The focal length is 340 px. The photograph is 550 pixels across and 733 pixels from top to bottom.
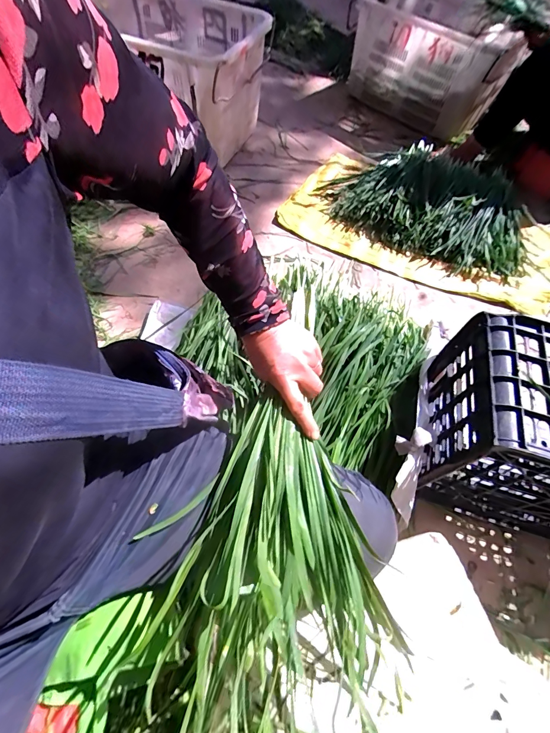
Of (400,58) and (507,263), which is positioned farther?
(400,58)

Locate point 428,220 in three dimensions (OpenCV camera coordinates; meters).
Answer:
(0.499, -0.474, 1.108)

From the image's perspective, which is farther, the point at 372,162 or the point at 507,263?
the point at 372,162

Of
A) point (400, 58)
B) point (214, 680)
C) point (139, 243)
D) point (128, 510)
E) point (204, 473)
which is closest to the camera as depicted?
point (214, 680)

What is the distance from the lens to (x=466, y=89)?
4.596 feet

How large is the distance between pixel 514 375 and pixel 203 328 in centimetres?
59.6

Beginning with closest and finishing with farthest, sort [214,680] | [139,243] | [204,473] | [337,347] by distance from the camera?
[214,680] < [204,473] < [337,347] < [139,243]

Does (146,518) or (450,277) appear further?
(450,277)

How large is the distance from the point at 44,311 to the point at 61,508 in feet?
0.424

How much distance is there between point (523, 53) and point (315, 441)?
1837 mm

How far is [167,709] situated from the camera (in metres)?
0.384

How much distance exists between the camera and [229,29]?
3.712 ft

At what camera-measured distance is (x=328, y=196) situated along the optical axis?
1.229 meters

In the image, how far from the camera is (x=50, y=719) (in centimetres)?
34.9

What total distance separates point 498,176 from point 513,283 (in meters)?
0.388

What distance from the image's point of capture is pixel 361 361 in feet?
2.202

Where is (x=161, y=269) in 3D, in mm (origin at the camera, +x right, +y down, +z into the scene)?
(-343, -293, 1028)

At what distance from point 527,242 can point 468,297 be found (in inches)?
15.36

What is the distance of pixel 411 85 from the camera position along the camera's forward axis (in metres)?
1.341

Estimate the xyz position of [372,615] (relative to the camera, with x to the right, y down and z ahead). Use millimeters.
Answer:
(101, 259, 354)

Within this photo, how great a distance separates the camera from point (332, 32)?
1485 millimetres

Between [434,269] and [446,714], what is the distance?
1070mm

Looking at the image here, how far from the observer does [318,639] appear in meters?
0.420
